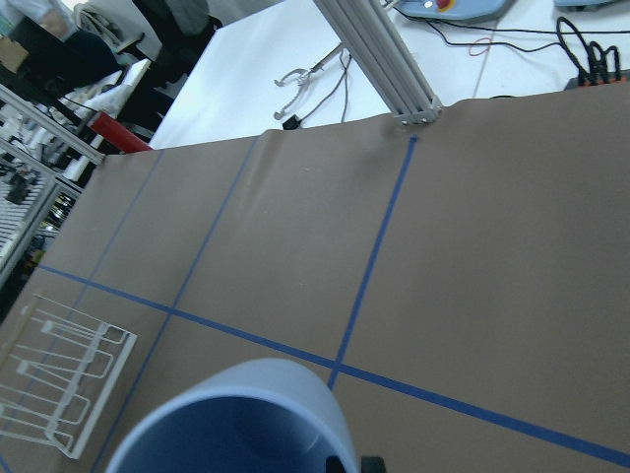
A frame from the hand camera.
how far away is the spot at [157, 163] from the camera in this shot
116.9 centimetres

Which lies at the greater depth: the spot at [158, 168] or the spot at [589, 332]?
the spot at [158, 168]

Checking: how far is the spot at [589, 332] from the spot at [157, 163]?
103.1 centimetres

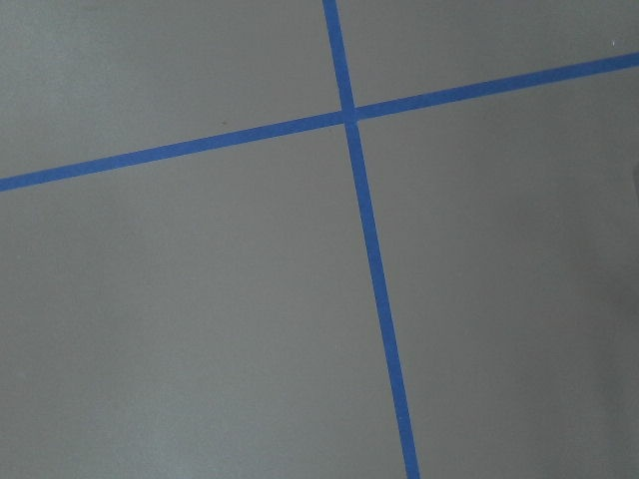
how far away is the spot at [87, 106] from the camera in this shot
37.5 centimetres

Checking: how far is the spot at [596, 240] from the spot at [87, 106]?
41.0 centimetres

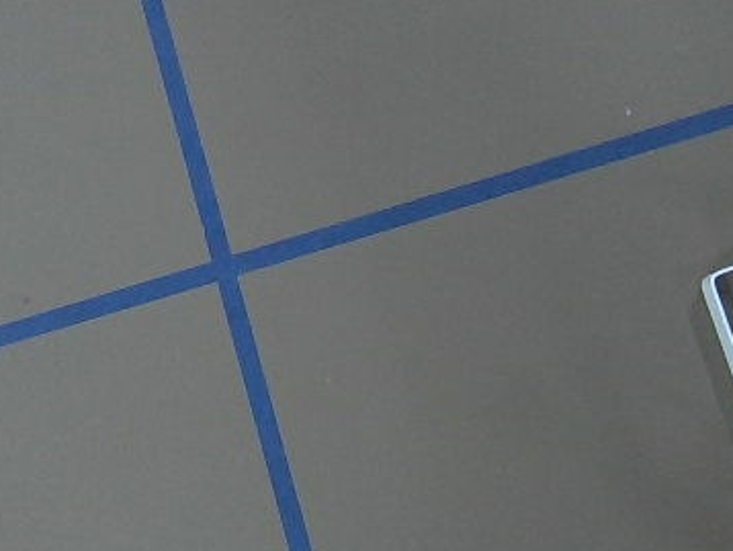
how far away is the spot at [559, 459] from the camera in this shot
43.3 centimetres

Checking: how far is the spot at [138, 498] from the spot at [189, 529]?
2.8 centimetres

